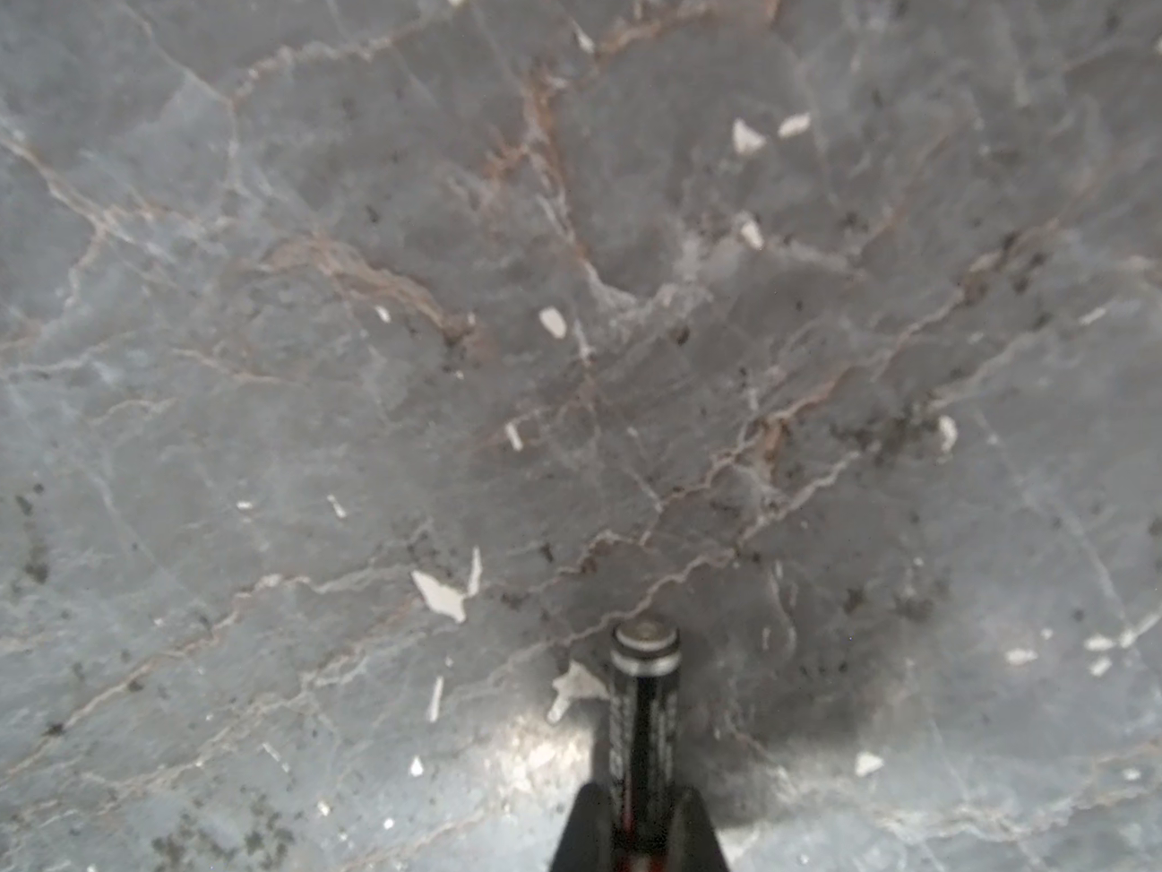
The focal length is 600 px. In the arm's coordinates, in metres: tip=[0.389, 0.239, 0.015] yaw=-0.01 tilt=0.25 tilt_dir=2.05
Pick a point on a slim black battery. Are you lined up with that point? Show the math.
Slim black battery: pixel (647, 704)
Going straight down, the gripper lands at: (642, 796)
Gap right in the image ≈ 0.001 m
Gap up in the image ≈ 0.019 m
Image right, in the arm's axes = (cos(yaw), sin(yaw)) = (cos(-0.01), sin(-0.01)) = (1.000, -0.010)
Image up, in the arm's axes = (-sin(yaw), cos(yaw)) = (0.010, 1.000)
Move = gap right × image right + gap up × image up = 0.001 × (1.000, -0.010) + 0.019 × (0.010, 1.000) = (0.001, 0.019) m
New position = tip + move = (0.389, 0.239) + (0.001, 0.019) = (0.390, 0.258) m
Length of the move = √(0.001² + 0.019²) = 0.019 m
Lined up (within 0.02 m)? 0.019 < 0.02, so yes
